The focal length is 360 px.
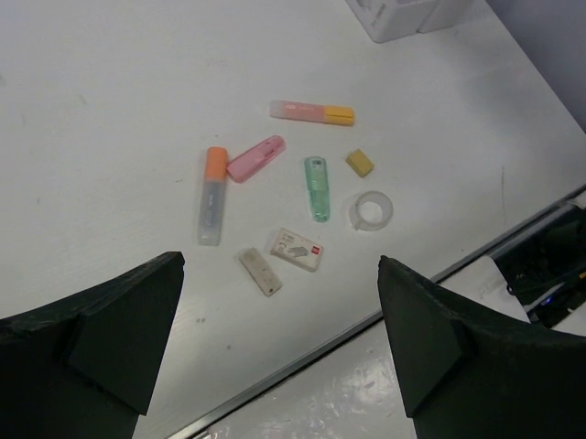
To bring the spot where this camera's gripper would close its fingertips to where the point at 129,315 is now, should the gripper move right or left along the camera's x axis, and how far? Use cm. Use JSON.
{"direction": "left", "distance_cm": 4.1}

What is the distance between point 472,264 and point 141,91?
0.478m

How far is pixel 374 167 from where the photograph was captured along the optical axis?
48.8 cm

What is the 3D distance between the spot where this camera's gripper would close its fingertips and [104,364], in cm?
7.5

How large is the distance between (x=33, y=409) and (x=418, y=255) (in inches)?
17.53

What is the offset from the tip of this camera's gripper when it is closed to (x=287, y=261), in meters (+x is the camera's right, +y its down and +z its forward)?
(-0.001, 0.028, 0.267)

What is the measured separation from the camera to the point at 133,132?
1.385 feet

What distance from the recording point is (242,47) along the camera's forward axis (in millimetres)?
501

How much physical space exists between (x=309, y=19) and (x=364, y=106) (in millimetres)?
168

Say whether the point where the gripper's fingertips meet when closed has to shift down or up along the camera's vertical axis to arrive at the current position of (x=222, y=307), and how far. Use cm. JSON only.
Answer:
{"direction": "down", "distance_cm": 7.4}

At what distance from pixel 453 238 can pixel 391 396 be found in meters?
0.221

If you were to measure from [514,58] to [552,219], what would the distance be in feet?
1.030

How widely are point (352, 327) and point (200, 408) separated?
0.591 feet

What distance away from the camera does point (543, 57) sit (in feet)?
2.191

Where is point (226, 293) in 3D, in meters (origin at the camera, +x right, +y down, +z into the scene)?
(-0.072, 0.076, 0.388)

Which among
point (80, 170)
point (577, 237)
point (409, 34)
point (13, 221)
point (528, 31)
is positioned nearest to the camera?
point (13, 221)

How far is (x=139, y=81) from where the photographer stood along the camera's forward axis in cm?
44.6

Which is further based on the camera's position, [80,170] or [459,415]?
[80,170]

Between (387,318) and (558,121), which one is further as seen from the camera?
(558,121)

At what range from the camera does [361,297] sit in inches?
16.67

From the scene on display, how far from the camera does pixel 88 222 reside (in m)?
0.378

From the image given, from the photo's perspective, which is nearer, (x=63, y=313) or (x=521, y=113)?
(x=63, y=313)

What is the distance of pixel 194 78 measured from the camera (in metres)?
0.466

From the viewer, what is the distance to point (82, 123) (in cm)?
41.1

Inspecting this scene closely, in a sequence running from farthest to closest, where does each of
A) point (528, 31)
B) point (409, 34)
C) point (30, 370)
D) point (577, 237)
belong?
point (528, 31) > point (409, 34) > point (577, 237) > point (30, 370)

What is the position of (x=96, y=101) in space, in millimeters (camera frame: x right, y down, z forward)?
(-234, -145, 424)

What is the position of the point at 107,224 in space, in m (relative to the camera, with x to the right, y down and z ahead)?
(-0.198, 0.002, 0.382)
